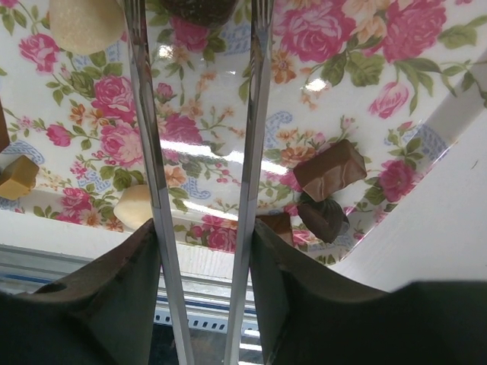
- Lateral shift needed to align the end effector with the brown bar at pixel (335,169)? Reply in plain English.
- Should be 7.0 centimeters right.
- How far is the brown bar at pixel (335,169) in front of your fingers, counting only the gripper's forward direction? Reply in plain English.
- 3.8 centimeters ahead.
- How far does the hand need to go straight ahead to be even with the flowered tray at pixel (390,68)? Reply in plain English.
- Roughly 5.6 centimeters ahead of the tips.
